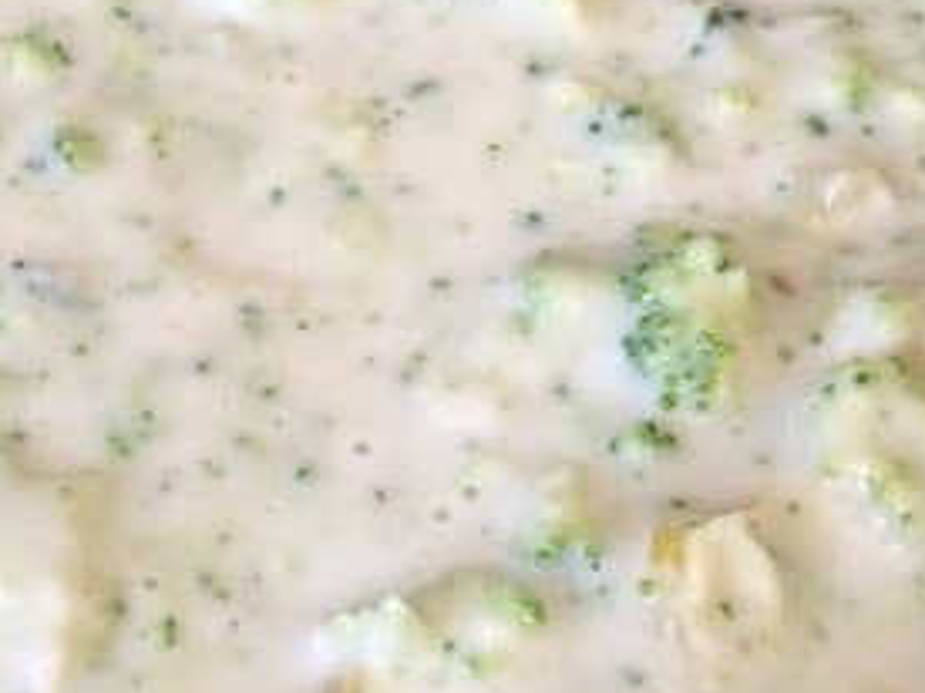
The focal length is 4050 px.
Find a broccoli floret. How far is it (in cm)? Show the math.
Pixel: (684, 317)
Endpoints: (681, 233), (691, 412)
Size in the image = sqrt((691 - 681)**2 + (412 - 233)**2) = 179 px
True size ~ 2.2 cm
Distance from the camera = focal length * true size / size in the image = 4050 * 2.2 / 179 = 49.8 cm
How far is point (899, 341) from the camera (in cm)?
49.8
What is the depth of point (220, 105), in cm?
53.8
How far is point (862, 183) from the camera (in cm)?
51.8
